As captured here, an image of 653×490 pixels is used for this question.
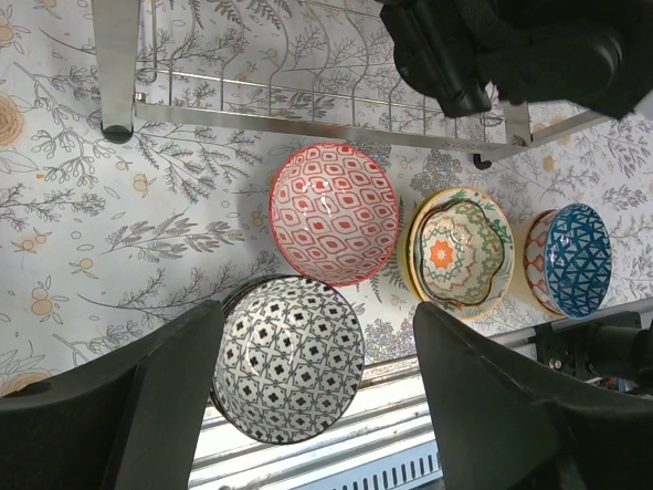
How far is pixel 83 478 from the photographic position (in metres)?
0.064

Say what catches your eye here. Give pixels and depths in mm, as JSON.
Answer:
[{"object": "black-and-white bowl", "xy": [288, 360], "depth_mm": 340}]

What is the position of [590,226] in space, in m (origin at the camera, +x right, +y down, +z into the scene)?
(0.280, -0.020, 0.452)

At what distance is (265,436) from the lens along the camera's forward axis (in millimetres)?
276

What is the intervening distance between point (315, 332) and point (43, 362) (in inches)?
7.83

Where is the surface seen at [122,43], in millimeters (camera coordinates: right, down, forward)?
(-103, -101, 217)

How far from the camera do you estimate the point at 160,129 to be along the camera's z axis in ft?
1.159

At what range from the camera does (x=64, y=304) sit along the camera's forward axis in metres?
0.313

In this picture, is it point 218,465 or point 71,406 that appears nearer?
point 71,406

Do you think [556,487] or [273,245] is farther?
[273,245]

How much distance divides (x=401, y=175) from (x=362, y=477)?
299 millimetres

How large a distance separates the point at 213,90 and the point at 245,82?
30 mm

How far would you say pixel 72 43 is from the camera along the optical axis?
0.331 m

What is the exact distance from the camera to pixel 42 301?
30.8 cm

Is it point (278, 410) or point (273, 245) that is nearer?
point (278, 410)

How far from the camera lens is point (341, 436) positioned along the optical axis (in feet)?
1.290

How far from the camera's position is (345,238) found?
0.397 metres

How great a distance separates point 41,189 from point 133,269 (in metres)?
0.086
